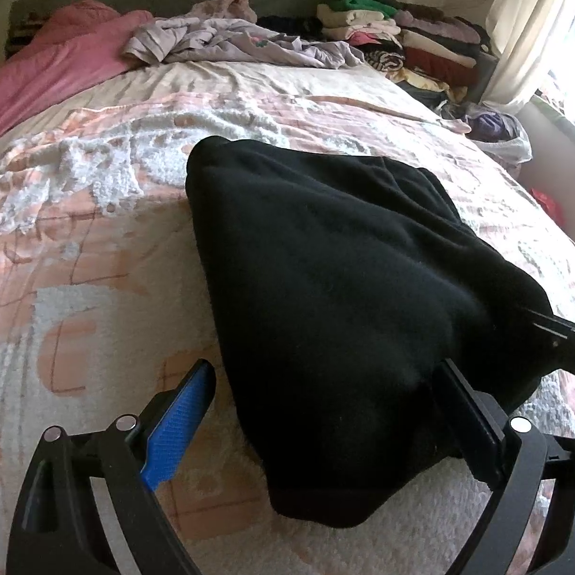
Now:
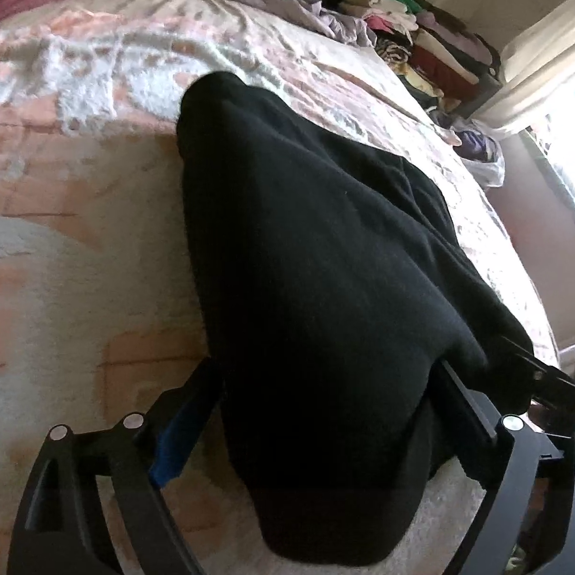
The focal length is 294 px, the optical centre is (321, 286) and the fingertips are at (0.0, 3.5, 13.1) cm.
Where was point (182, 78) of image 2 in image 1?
[190, 149]
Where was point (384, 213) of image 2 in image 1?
[347, 213]
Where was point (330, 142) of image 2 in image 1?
[312, 165]
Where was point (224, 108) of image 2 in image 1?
[204, 171]
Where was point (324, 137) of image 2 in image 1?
[306, 163]
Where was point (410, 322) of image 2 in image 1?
[389, 314]
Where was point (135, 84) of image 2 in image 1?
[152, 165]
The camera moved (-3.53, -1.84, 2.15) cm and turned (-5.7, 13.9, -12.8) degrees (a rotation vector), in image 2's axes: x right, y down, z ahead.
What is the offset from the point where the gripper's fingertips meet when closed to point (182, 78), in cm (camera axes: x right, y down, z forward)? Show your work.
In image 1: (190, 149)
Lens distortion: too large to triangulate
Estimated depth ≈ 18.6 cm
Right of the camera ≈ -12.1 cm
Down from the camera ≈ -18.1 cm
From the fingertips = (right, down, depth) − fingertips = (-12.1, -18.1, 18.6) − (0.0, 3.5, 13.1) = (-12.1, -21.6, 5.5) cm
Between the fingers? no
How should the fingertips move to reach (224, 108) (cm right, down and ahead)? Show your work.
In image 1: (204, 171)
Lens distortion: too large to triangulate
Estimated depth ≈ 13.1 cm
Right of the camera ≈ -5.2 cm
Down from the camera ≈ -9.6 cm
From the fingertips = (right, down, depth) − fingertips = (-5.2, -9.6, 13.1) − (0.0, 3.5, 13.1) = (-5.2, -13.1, 0.0) cm
Between the fingers? no
